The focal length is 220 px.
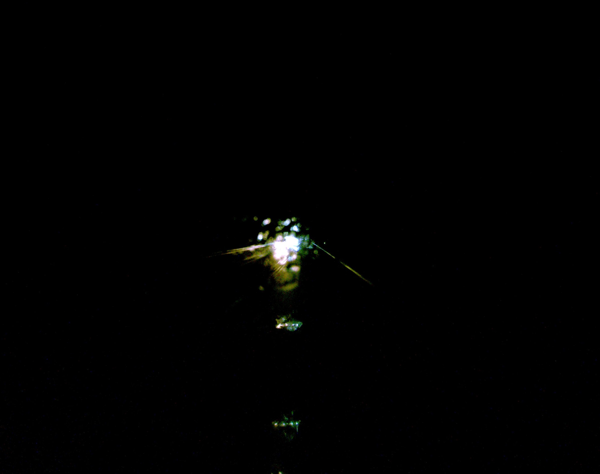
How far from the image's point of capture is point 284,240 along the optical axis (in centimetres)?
3588

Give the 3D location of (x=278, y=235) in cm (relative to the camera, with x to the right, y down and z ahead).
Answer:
(-406, 0, 3575)

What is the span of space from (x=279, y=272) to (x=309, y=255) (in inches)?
365

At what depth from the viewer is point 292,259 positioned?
51.8 feet

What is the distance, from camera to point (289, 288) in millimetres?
6803

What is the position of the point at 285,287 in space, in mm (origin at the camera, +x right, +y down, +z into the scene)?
(-596, 1588, 7001)

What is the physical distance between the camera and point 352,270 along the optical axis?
33.6 ft

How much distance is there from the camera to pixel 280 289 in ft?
22.3

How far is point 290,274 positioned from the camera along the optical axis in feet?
30.5

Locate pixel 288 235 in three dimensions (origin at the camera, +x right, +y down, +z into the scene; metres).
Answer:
(-2.50, 0.00, 35.93)

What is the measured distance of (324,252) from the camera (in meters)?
22.6

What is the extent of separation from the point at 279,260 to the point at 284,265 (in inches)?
105

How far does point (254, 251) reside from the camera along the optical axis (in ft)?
84.1

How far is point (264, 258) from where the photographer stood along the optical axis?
16207 mm
